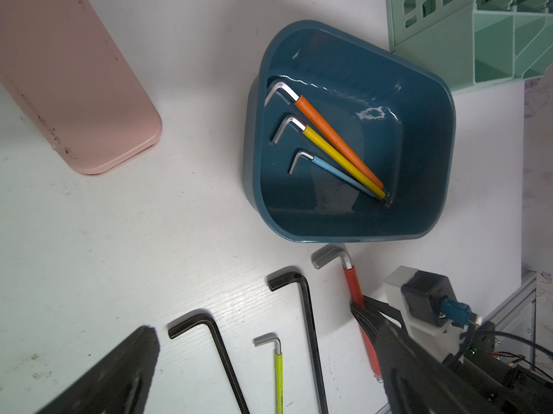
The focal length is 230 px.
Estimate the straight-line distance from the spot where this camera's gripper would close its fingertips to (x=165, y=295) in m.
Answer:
0.16

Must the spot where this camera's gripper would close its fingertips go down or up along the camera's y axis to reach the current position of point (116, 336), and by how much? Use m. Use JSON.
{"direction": "down", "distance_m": 0.057}

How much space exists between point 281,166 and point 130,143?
5.46 inches

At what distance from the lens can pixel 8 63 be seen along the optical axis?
133 mm

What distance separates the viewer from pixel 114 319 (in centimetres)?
19.9

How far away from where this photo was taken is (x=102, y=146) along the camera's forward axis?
15.9 cm

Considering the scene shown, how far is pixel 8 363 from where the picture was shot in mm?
170

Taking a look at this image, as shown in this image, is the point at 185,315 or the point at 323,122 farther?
the point at 323,122

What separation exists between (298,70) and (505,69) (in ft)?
0.83

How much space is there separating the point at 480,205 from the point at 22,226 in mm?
636

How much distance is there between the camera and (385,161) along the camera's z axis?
12.44 inches

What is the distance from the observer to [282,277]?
0.866ft

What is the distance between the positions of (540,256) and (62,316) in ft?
3.00

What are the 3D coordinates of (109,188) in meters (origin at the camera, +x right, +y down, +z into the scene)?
(-0.137, -0.014, 0.186)

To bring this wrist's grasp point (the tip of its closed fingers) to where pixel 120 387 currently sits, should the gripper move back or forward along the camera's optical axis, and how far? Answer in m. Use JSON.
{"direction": "back", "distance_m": 0.024}

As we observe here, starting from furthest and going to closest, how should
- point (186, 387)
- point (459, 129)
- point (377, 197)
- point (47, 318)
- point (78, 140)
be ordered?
point (459, 129), point (377, 197), point (186, 387), point (47, 318), point (78, 140)

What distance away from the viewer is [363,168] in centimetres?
28.6

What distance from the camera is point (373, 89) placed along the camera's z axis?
0.884 ft

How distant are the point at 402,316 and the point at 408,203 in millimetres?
134

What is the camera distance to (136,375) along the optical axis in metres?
0.08

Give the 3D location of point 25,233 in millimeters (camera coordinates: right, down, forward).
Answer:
(-186, 19, 166)

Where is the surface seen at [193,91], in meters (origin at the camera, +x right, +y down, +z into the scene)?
(-0.075, -0.097, 0.205)

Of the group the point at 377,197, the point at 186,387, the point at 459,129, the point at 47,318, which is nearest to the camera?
the point at 47,318

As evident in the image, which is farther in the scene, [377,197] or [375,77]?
[377,197]

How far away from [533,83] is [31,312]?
892mm

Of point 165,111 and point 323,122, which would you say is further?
point 323,122

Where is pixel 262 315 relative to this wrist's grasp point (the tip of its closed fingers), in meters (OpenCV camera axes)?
(-0.013, 0.065, 0.168)
